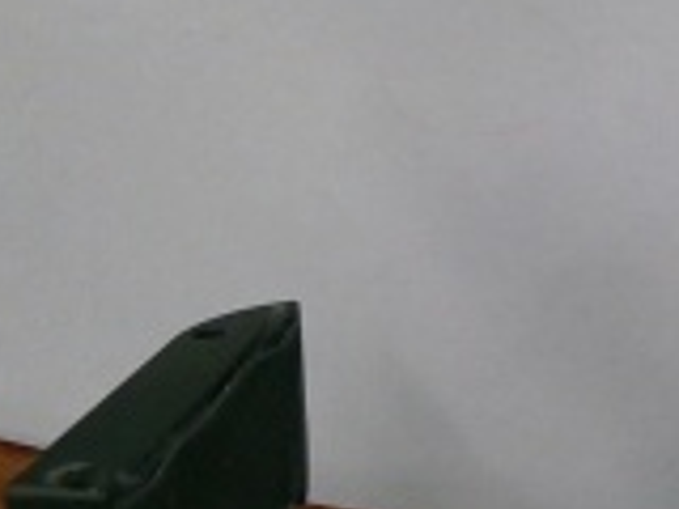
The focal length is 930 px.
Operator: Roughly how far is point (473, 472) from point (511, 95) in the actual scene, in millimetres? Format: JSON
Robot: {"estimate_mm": 78}
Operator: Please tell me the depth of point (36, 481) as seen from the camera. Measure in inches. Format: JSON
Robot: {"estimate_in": 2.6}
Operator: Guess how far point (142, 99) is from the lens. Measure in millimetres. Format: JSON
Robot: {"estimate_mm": 189}
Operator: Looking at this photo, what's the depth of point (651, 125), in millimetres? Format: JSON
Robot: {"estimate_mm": 163}
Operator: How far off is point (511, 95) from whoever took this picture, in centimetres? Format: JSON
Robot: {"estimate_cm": 17.4}
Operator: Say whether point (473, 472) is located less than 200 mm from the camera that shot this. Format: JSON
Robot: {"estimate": true}
